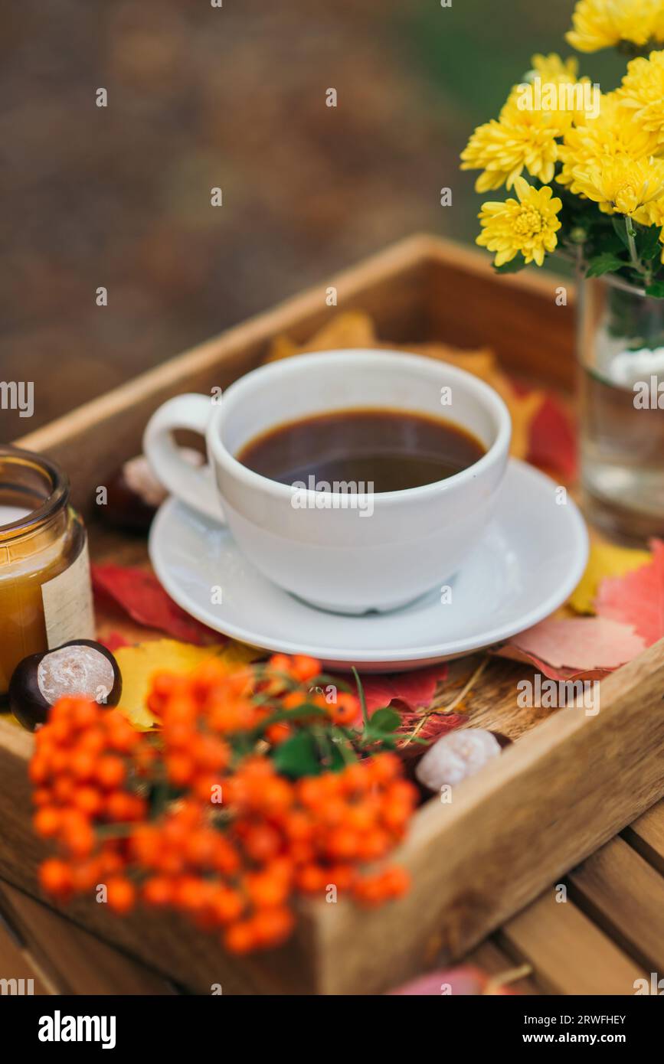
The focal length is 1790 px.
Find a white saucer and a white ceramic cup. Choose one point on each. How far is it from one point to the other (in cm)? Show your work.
White saucer: pixel (407, 634), depth ≈ 60.9 cm
White ceramic cup: pixel (335, 526), depth ≈ 57.4 cm
Difference in the image plane ≈ 4.4 cm
Depth difference = 60.9 − 57.4 = 3.5 cm
Straight-line distance = √(difference in the image plane² + depth difference²) = √(4.4² + 3.5²) = 5.6 cm
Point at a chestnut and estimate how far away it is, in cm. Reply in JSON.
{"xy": [63, 680], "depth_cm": 57.4}
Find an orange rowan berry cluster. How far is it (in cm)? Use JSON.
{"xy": [215, 804], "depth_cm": 52.3}
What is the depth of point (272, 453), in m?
0.635
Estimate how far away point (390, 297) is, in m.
0.802
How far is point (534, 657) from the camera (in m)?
0.613
